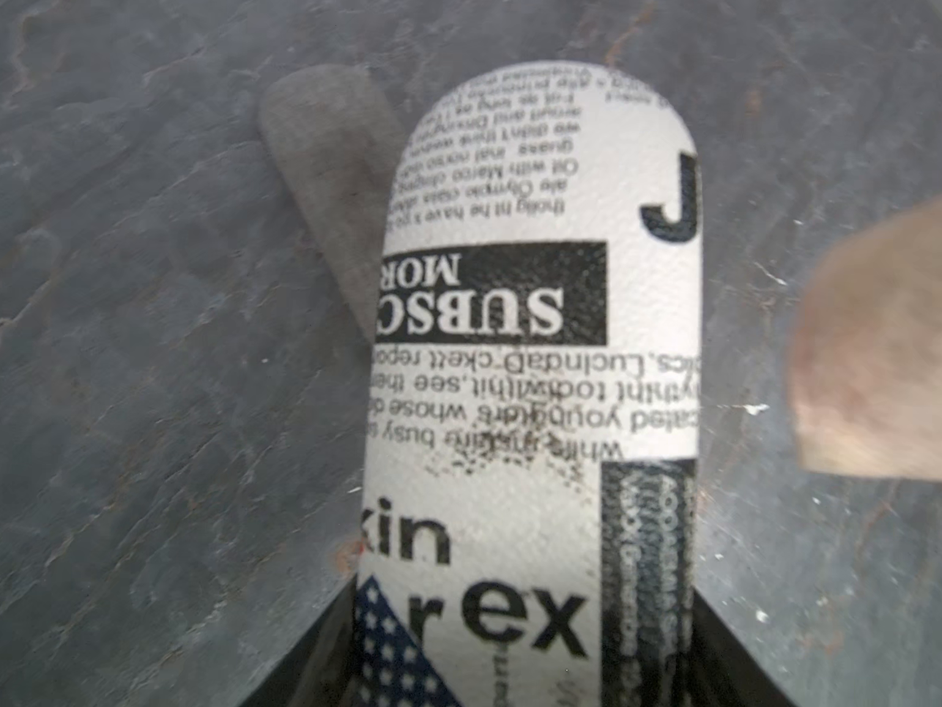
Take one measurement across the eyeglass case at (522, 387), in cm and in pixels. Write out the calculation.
Real size ≈ 6.0 cm
Edge pixels: (370, 381), (699, 394)
Apparent size = √((699 - 370)² + (394 - 381)²) = 329 px
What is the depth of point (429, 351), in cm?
7.1
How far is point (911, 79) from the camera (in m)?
0.352
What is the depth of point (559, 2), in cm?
28.8
